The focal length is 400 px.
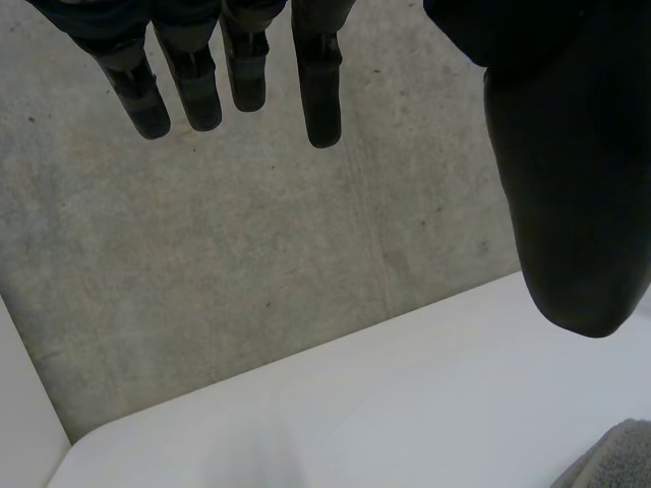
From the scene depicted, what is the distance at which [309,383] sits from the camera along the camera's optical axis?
596 millimetres

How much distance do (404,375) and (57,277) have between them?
0.53 meters

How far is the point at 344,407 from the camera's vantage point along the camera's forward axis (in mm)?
520

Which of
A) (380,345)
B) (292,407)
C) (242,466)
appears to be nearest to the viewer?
(242,466)

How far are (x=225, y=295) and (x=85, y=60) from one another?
15.64 inches

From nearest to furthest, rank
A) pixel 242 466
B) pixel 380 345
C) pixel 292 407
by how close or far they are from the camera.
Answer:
pixel 242 466 < pixel 292 407 < pixel 380 345

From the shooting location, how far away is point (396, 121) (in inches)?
26.96

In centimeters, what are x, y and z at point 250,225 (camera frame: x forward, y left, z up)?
(65.1, 12.3, 3.6)

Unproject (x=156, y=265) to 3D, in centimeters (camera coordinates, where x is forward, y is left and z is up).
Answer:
(62.5, 26.7, -2.9)

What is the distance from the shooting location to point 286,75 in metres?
0.63

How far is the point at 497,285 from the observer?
2.466 feet

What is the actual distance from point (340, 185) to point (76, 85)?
0.41 meters

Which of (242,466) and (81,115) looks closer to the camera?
(242,466)

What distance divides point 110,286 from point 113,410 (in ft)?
0.68

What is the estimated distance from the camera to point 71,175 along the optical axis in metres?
0.58

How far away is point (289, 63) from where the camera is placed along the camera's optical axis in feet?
2.05

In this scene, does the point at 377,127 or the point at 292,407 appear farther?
the point at 377,127

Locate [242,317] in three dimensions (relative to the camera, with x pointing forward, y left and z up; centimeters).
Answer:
(67.0, 14.1, -11.8)

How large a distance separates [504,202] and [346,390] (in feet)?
1.55

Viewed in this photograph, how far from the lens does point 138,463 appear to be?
0.52 meters

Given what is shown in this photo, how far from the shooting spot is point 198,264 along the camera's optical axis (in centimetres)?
64.0

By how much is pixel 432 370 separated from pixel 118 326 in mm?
482
